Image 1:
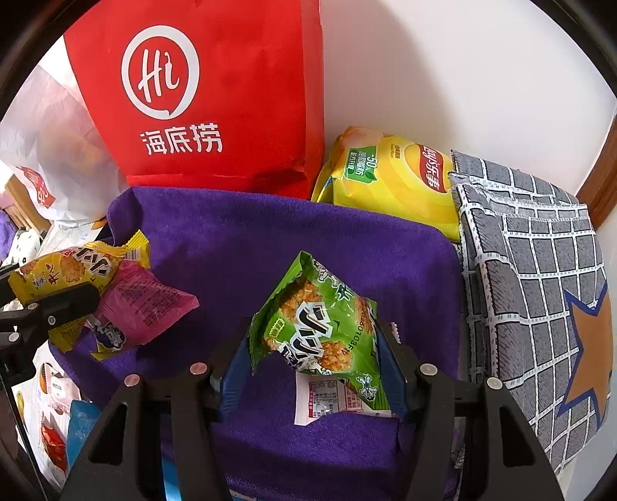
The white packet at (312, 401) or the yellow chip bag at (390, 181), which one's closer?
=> Pretty sure it's the white packet.
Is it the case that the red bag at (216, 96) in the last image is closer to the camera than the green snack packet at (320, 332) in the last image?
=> No
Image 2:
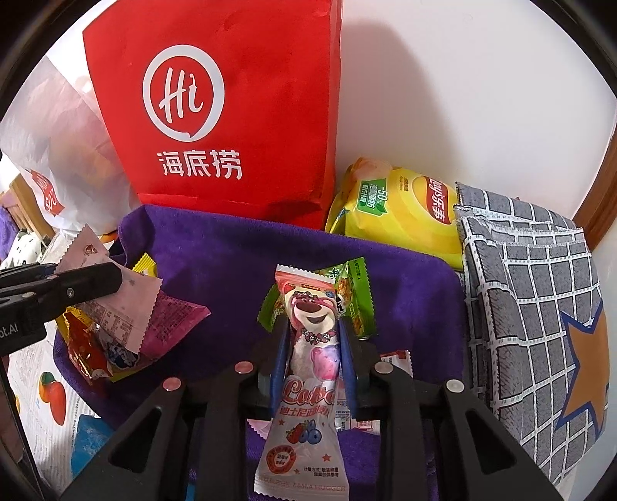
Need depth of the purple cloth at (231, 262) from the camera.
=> Its depth is about 215 millimetres.
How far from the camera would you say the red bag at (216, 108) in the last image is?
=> 130 millimetres, roughly.
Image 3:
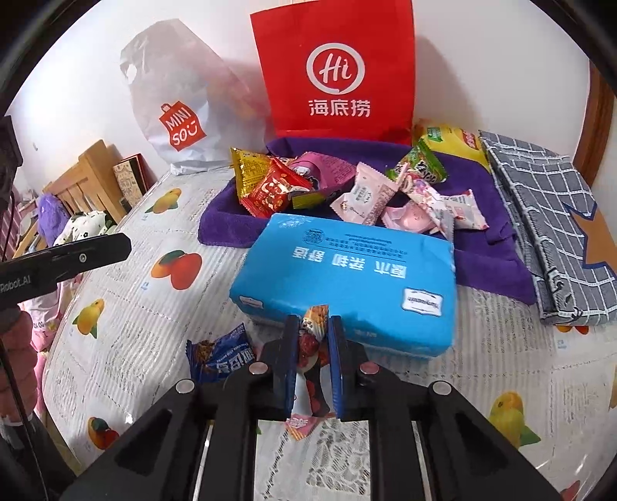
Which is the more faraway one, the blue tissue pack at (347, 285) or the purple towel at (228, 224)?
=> The purple towel is more distant.
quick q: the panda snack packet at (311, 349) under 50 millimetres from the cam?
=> No
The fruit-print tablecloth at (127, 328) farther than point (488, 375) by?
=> It's 66 millimetres farther away.
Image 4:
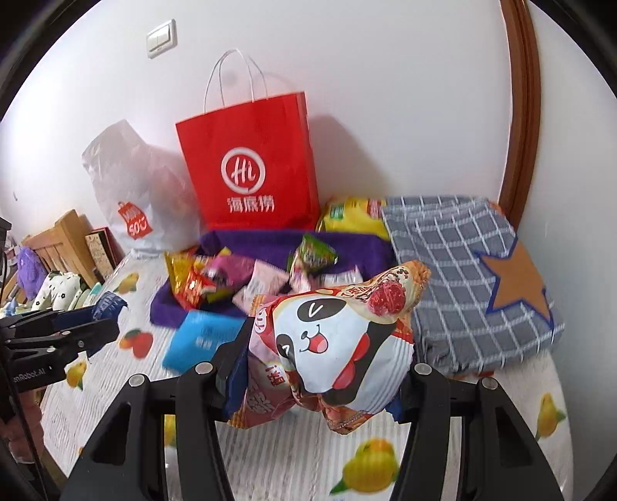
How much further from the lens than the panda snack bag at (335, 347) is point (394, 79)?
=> Roughly 271 millimetres.
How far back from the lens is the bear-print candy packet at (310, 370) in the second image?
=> Approximately 97 millimetres.
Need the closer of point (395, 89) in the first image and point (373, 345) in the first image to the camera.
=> Point (373, 345) in the first image is the nearer one.
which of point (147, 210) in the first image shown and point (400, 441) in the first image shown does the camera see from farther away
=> Point (147, 210) in the first image shown.
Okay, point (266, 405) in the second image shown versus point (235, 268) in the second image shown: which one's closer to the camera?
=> That would be point (266, 405) in the second image shown.
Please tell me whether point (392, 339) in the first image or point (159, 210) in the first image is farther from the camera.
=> That's point (159, 210) in the first image.
